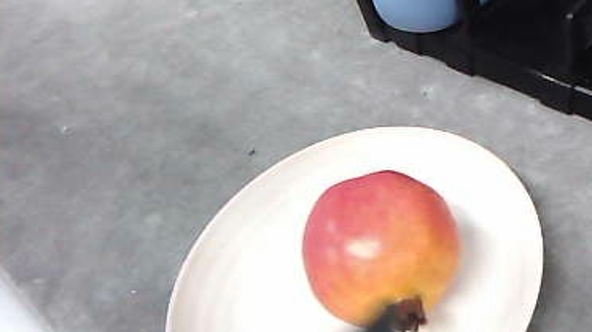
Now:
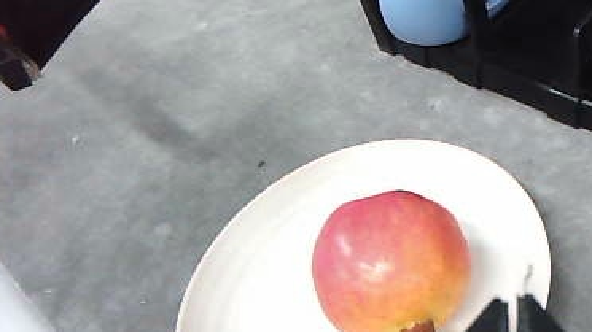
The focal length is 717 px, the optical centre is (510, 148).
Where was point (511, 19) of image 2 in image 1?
[503, 6]
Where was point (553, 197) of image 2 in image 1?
[545, 184]
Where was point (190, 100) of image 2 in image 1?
[180, 89]
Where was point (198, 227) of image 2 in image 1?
[188, 216]
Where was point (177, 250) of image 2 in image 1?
[168, 239]
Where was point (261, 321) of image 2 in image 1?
[253, 310]
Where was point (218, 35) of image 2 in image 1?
[208, 23]
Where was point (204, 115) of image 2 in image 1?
[194, 103]
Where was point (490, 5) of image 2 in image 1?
out of view
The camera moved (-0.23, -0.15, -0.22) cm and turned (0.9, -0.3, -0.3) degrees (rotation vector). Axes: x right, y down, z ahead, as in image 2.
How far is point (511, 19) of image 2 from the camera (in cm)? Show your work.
Match in image 1: (503, 6)
Lens distortion: small
Corrected for the turn = (503, 6) rotated by (-0.9, 0.3, 0.3) degrees = (507, 18)
Disparity in x = 507 - 511 = -4 px, too small to triangulate
Estimated depth ~ 51.8 cm
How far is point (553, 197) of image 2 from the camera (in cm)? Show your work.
Match in image 1: (545, 184)
Lens distortion: small
Corrected for the turn = (545, 184) rotated by (-0.9, 0.3, 0.3) degrees = (549, 196)
Disparity in x = 549 - 553 = -4 px, too small to triangulate
Estimated depth ~ 43.3 cm
